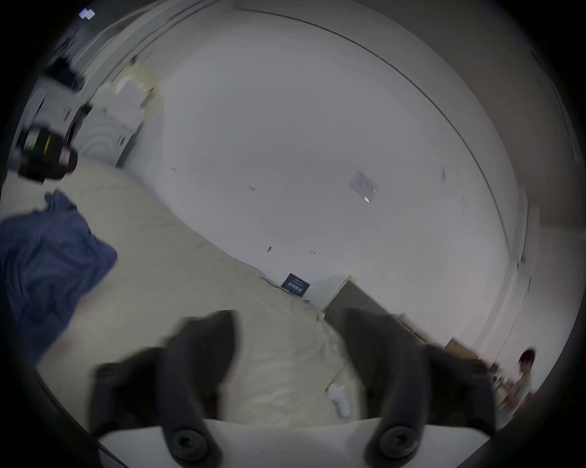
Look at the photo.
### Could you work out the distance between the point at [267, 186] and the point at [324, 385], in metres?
1.152 m

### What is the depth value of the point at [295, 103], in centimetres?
113.4 cm

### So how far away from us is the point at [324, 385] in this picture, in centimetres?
41.7 cm

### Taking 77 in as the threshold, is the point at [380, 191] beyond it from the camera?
No

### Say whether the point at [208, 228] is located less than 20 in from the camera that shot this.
No

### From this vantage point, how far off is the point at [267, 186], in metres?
1.172 m

